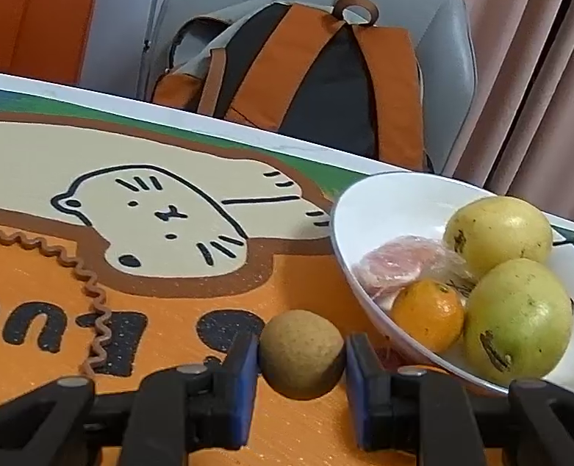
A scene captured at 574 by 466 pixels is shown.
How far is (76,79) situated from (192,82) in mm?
324

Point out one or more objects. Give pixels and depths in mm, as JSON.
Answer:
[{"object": "small round brown fruit", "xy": [300, 353], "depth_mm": 138}, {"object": "wrapped pink fruit", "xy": [395, 260], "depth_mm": 284}, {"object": "white plate", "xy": [369, 212], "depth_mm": 339}, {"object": "backpack", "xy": [310, 80], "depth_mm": 671}]

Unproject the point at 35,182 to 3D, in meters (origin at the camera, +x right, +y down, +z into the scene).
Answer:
(-0.160, -0.031, 0.321)

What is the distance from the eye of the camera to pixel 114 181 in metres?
0.346

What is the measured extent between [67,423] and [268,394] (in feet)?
0.559

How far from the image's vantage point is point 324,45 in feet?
2.286

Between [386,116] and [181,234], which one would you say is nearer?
[181,234]

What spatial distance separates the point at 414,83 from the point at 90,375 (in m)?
0.592

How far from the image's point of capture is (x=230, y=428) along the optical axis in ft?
0.332

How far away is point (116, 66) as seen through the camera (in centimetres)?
99.0

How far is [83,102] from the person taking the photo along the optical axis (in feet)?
1.398

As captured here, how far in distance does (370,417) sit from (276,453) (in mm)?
131

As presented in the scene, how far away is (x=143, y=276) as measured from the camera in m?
0.284

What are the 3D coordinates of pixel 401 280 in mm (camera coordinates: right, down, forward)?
(58, 24, 273)

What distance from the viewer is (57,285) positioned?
0.259 m

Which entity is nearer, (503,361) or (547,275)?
(503,361)

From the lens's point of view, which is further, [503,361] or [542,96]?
[542,96]

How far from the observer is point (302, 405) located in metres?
0.244
